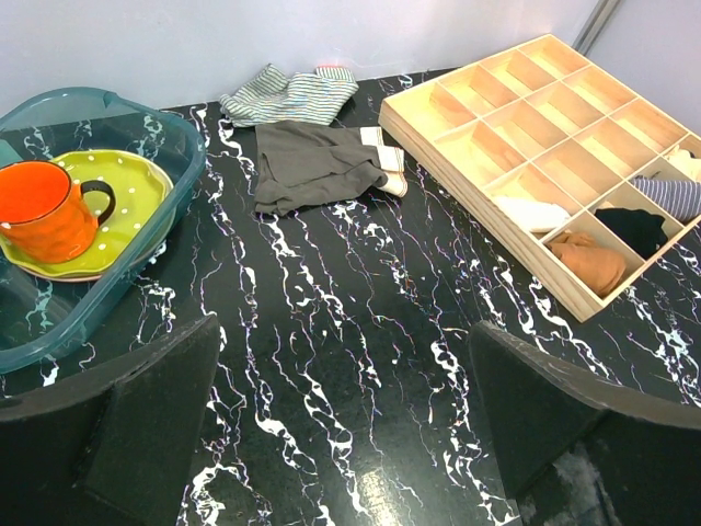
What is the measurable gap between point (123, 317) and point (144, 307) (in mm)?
25

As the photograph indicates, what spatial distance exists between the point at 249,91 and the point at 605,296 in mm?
610

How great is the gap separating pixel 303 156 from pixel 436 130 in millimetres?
236

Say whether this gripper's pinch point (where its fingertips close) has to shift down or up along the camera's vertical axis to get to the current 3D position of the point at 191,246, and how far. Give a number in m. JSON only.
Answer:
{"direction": "up", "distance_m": 0.047}

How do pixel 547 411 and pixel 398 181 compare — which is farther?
pixel 398 181

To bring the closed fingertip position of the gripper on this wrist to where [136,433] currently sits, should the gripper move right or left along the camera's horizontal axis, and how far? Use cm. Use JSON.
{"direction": "left", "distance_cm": 4.4}

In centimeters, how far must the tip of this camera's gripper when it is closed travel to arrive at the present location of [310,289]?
40.1

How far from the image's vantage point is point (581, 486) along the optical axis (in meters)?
0.08

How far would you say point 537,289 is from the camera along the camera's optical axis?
589mm

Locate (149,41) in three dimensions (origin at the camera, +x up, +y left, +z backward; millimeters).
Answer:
(312, 279, -583)

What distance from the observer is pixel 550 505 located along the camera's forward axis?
0.296 ft

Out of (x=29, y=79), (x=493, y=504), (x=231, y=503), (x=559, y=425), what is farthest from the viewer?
(x=29, y=79)

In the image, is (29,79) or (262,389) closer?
(262,389)

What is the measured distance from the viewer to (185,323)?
1.648 ft

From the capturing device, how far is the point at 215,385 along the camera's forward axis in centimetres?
47.1

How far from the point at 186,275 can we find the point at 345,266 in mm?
202

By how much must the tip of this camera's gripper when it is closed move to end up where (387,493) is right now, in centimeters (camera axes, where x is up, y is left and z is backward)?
(-21.4, -3.8, -28.8)

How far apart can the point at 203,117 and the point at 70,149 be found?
0.19 m

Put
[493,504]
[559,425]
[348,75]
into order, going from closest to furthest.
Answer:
[559,425]
[493,504]
[348,75]

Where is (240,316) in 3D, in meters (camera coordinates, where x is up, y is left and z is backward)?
(-0.059, 0.135, -0.516)

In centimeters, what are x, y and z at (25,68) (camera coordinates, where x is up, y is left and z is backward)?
(25.9, 42.7, -55.3)

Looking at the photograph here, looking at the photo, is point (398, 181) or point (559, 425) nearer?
point (559, 425)

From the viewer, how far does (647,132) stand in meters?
0.78

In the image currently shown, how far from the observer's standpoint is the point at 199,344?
0.411 feet

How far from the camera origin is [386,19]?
696 millimetres

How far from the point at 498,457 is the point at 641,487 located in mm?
61

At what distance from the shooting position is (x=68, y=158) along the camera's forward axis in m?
0.56
